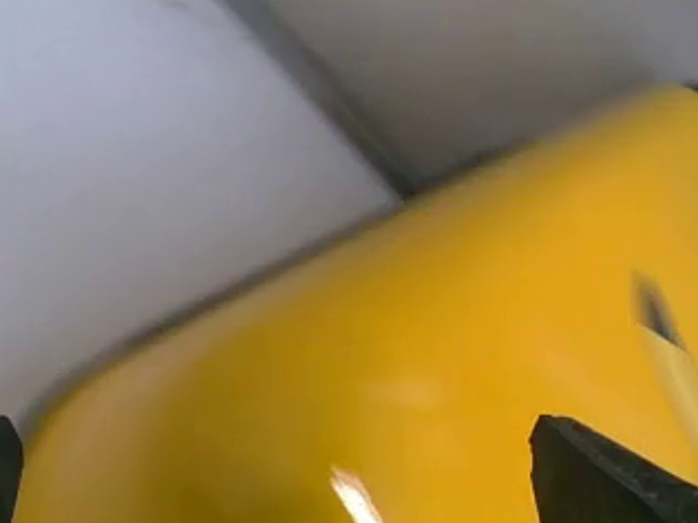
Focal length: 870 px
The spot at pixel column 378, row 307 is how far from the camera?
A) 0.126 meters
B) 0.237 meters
B
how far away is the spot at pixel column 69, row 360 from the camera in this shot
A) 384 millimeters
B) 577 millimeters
A
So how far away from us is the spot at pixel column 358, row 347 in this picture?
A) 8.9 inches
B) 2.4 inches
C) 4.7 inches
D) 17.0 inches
A
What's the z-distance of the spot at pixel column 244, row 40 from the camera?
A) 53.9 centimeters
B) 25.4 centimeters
A
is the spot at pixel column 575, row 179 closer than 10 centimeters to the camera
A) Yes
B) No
B
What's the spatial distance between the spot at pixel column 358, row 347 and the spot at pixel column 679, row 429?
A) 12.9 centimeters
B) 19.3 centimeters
A
